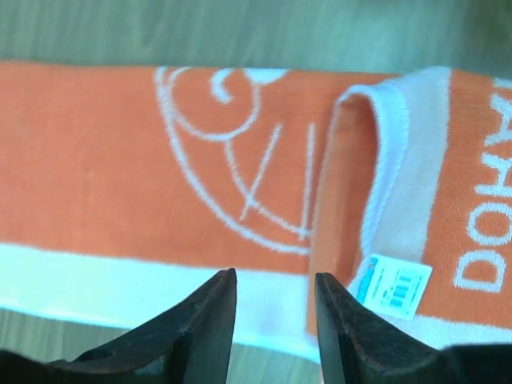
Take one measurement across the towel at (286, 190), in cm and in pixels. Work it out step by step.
Actual span ≈ 17.5 cm
Endpoints: (284, 351), (289, 71)
Span in the image = √((289 − 284)² + (351 − 71)²) = 280 px
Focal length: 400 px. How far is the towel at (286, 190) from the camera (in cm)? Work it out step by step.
Distance = focal length × actual span / span in the image = 400 × 17.5 / 280 = 25.0 cm
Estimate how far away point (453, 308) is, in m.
0.235
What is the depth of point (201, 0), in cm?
24.6
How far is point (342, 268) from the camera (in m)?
0.241
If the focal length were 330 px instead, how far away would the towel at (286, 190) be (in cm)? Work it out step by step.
Distance = focal length × actual span / span in the image = 330 × 17.5 / 280 = 20.6 cm
